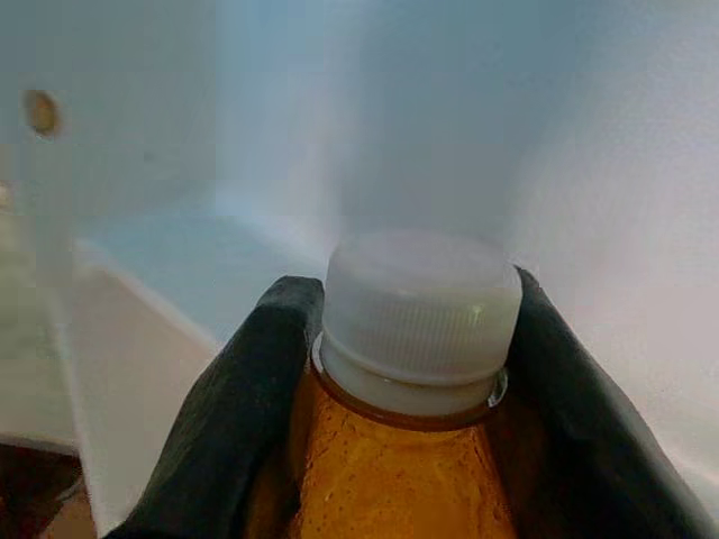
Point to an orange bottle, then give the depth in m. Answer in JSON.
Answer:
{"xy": [393, 472], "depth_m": 0.064}

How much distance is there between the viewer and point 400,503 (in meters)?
0.064

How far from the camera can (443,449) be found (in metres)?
0.064

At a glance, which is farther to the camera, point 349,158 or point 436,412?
point 349,158

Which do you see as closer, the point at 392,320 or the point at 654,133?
the point at 392,320

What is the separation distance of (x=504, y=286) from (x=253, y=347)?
38 millimetres

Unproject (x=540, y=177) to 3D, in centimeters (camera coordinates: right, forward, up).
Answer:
(5.4, 13.6, 2.6)

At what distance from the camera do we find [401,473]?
64mm

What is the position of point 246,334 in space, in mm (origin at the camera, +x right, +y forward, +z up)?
(-17, 70, -11)

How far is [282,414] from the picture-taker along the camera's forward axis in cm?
6.0

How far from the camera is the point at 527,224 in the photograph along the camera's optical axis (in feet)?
0.466

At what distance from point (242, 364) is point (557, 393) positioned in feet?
0.143

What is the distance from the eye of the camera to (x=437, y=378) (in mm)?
62

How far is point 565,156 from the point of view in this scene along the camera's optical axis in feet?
0.428

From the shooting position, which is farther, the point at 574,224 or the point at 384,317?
the point at 574,224

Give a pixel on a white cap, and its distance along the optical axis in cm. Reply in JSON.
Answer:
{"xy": [422, 321], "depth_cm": 6.1}

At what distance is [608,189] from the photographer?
5.01 inches

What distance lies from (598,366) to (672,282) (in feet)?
0.240
